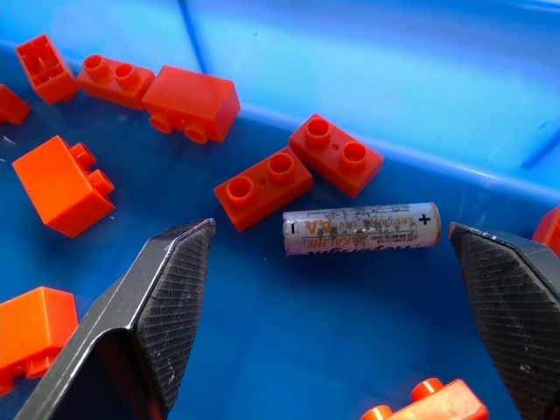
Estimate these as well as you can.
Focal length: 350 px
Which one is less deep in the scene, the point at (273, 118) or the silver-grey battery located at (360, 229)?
silver-grey battery located at (360, 229)
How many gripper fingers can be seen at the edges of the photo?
Two gripper fingers can be seen.
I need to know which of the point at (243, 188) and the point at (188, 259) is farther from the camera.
point at (243, 188)
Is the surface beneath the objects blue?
Yes, the surface beneath the objects is blue.
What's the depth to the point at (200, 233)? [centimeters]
8.9
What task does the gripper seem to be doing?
Picking up a battery
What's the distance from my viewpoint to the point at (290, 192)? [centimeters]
12.5
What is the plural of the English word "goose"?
Geese
